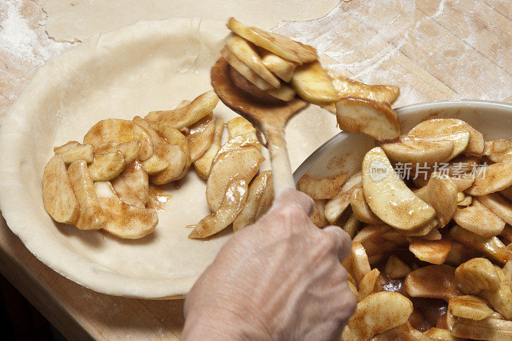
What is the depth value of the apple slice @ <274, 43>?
532 millimeters
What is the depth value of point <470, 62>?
707 millimeters
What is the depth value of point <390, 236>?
542 millimeters
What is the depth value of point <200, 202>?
625 millimeters
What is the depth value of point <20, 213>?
543 millimeters
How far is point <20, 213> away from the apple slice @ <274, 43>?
221 millimeters
